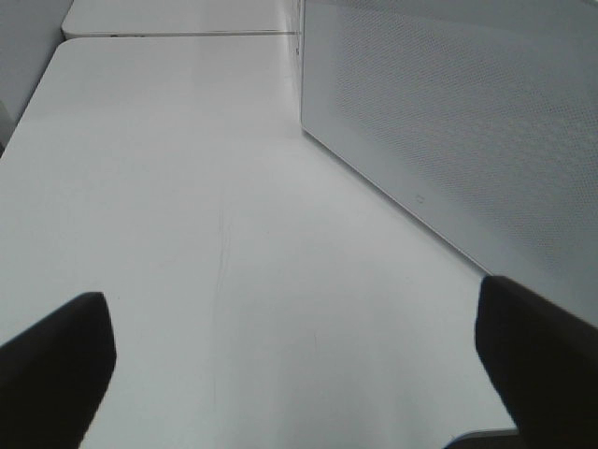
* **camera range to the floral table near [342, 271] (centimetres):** Floral table not visible
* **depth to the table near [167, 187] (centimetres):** 49
